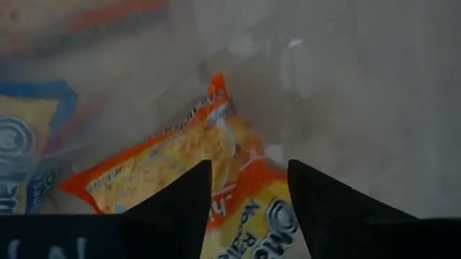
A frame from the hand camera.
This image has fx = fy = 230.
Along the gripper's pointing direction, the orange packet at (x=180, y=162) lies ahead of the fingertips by 3 centimeters.
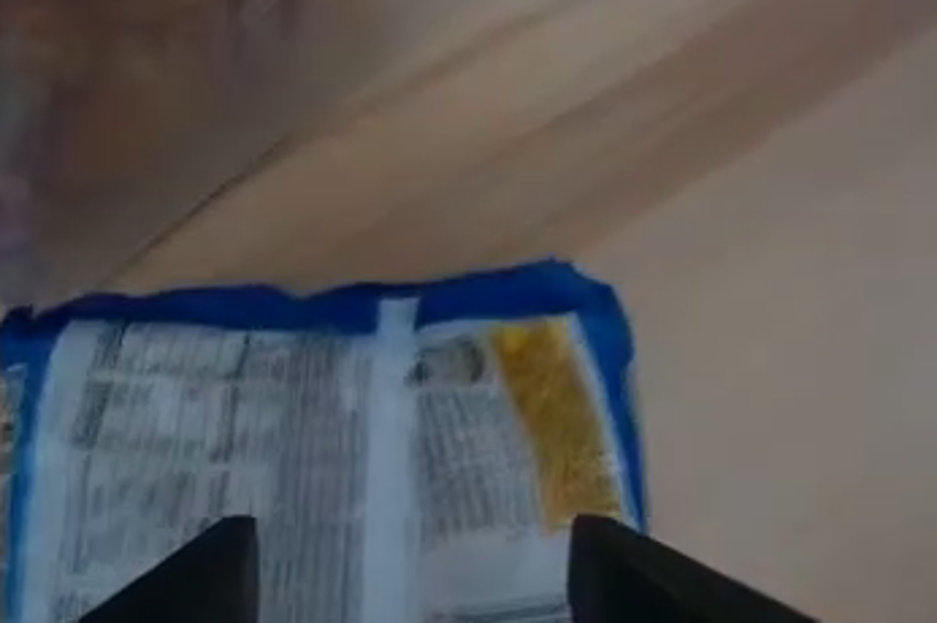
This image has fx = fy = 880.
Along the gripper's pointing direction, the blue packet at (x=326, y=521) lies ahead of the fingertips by 3 centimeters.
